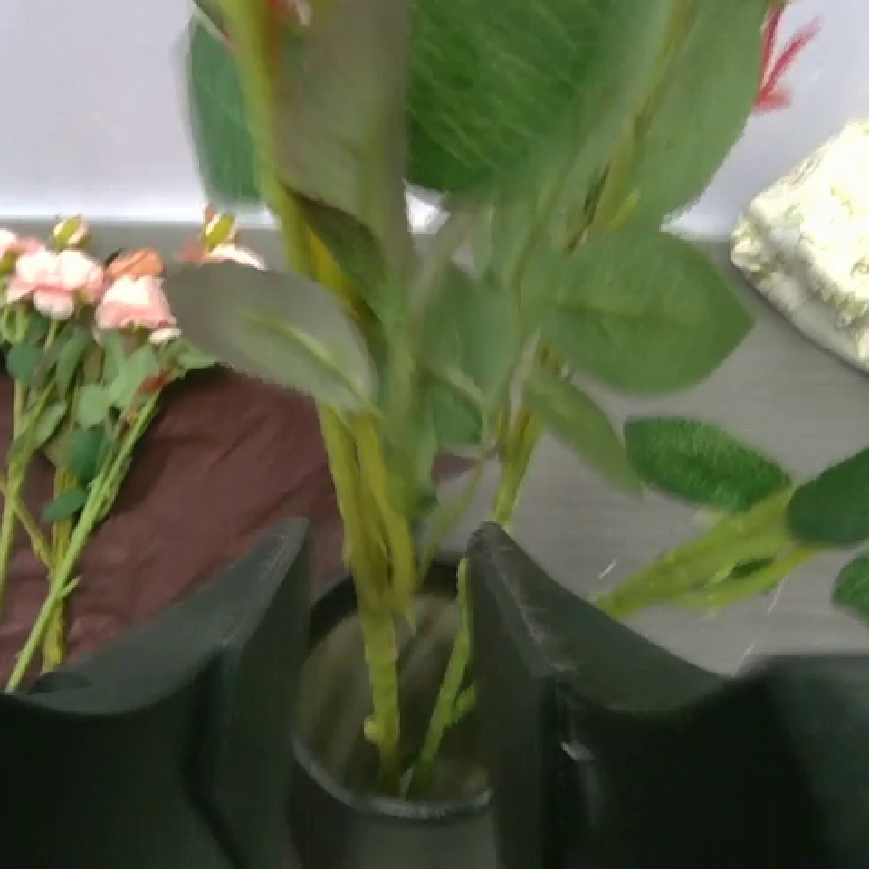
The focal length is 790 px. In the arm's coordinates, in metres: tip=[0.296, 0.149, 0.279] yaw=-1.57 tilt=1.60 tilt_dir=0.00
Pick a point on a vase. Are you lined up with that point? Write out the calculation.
Vase: pixel (362, 828)
Going straight down, the gripper lands at: (384, 539)
Gap right in the image ≈ -0.009 m
Gap up in the image ≈ -0.035 m
Image right, in the arm's axes = (cos(yaw), sin(yaw)) = (cos(-1.57), sin(-1.57)) = (0.001, -1.000)
Image up, in the arm's axes = (-sin(yaw), cos(yaw)) = (1.000, 0.001)
Move = gap right · image right + gap up · image up = -0.009 · (0.001, -1.000) + (-0.035) · (1.000, 0.001) = (-0.035, 0.009) m
Target = tip + move = (0.296, 0.149) + (-0.035, 0.009) = (0.261, 0.158) m
Distance to move = √((-0.035)² + 0.009²) = 0.036 m
Lined up (within 0.02 m)? 0.036 ≥ 0.02, so no
